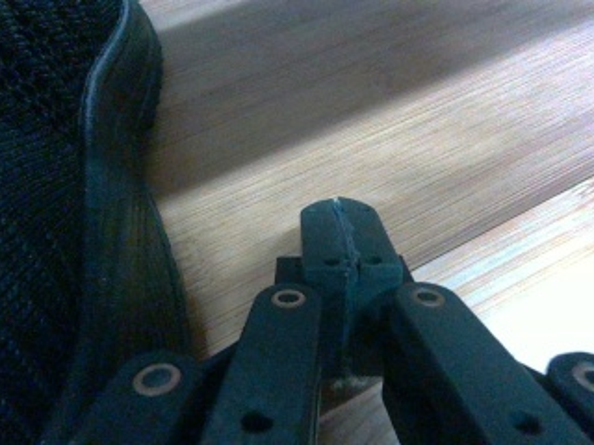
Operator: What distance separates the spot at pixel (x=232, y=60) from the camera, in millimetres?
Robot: Estimated at 165 millimetres.
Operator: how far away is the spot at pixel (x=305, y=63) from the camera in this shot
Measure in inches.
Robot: Around 6.3 inches.
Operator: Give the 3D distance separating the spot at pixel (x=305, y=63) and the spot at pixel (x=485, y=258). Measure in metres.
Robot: I'd say 0.101 metres.
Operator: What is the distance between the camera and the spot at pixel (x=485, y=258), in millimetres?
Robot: Around 108 millimetres.
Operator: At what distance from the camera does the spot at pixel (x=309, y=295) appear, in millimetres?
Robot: Approximately 70 millimetres.
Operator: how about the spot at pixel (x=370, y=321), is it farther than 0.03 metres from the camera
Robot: yes
